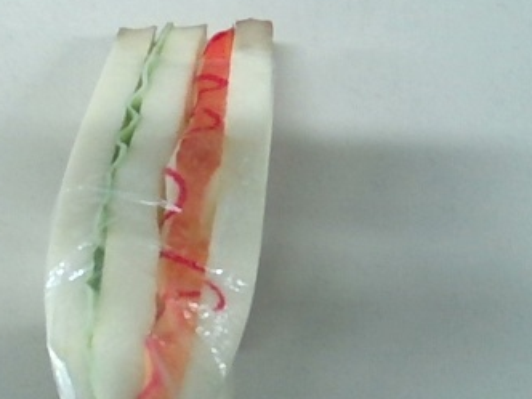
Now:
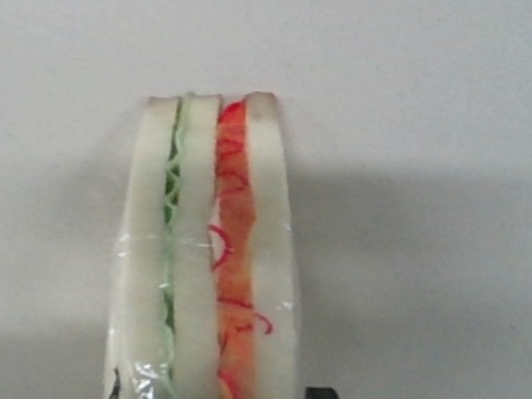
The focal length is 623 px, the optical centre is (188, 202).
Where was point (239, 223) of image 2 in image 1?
moved
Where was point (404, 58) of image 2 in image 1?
[475, 91]
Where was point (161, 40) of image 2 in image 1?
hidden
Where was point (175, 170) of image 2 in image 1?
moved
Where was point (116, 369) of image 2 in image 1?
moved
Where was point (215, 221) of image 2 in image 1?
moved
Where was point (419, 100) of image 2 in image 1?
[488, 134]
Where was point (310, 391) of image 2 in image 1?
on the gripper
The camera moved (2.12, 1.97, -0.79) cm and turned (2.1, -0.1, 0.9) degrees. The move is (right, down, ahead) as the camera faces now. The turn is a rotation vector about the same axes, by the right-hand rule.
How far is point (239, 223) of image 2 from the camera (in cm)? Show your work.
Same point in image 1: it moved, so can't triangulate
Estimated depth ≈ 17.6 cm
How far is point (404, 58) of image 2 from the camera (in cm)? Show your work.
Same point in image 1: (475, 91)
Lens distortion: small
With the camera's turn undone = (475, 91) rotated by (-2.1, 0.1, -0.9) degrees = (473, 110)
Parallax in x = 473 - 404 = 69 px
Pixels from centre = 473 - 188 = 285 px
Depth = (focal length · move right - pixels from centre · move ahead) / parallax = (623 · 2.12 - 285 · (-0.79)) / 69 = (1320.76 - (-225.15)) / 69 = 1545.91 / 69 = 22.4 cm
